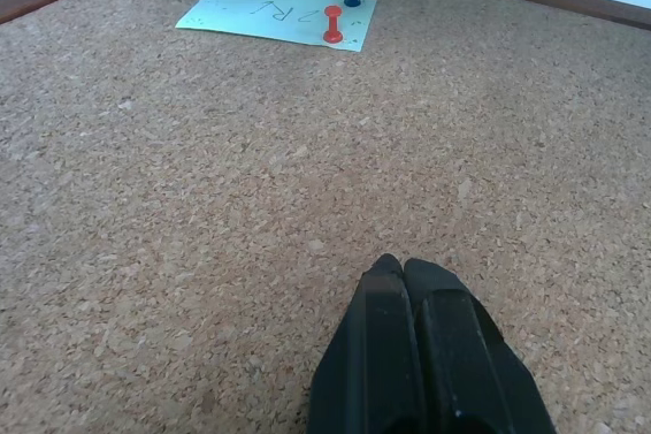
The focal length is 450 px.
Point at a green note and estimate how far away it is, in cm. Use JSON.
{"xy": [275, 15], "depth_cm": 18.9}
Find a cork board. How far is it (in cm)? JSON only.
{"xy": [170, 279], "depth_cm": 10.4}
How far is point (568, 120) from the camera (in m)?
0.154
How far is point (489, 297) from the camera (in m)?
0.106
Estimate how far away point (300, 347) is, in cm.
9.5
